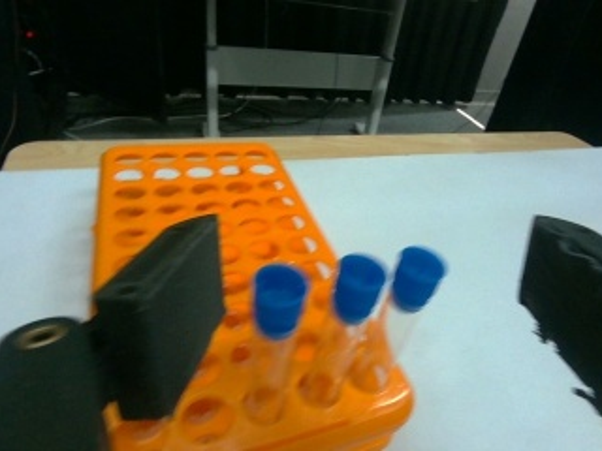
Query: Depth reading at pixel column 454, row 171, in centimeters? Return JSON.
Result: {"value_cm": 45.0}
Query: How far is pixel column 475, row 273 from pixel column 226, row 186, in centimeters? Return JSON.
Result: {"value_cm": 19.9}
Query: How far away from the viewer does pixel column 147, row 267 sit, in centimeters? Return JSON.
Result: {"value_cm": 7.6}
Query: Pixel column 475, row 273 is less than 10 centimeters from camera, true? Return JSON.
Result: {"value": false}
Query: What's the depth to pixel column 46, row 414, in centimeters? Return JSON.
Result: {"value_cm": 5.0}
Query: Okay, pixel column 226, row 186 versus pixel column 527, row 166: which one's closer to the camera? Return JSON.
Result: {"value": "pixel column 226, row 186"}
